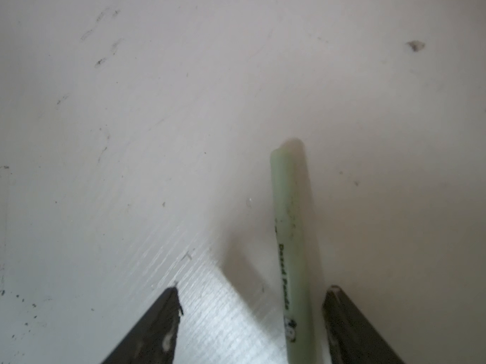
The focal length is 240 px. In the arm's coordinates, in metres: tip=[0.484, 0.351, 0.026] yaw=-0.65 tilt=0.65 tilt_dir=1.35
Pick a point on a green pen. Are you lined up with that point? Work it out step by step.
Green pen: pixel (293, 235)
Spot straight below the gripper: (260, 287)
Error right in the picture ≈ 0.017 m
Error up in the picture ≈ 0.024 m
Picture right, in the arm's axes = (cos(yaw), sin(yaw)) = (cos(-0.65), sin(-0.65)) = (0.796, -0.605)
Picture up, in the arm's axes = (-sin(yaw), cos(yaw)) = (0.605, 0.796)
Move = error right × picture right + error up × picture up = 0.017 × (0.796, -0.605) + 0.024 × (0.605, 0.796) = (0.028, 0.009) m
Target = tip + move = (0.484, 0.351) + (0.028, 0.009) = (0.512, 0.360) m
Length of the move = √(0.028² + 0.009²) = 0.029 m
Lined up (within 0.02 m)? 0.029 ≥ 0.02, so no
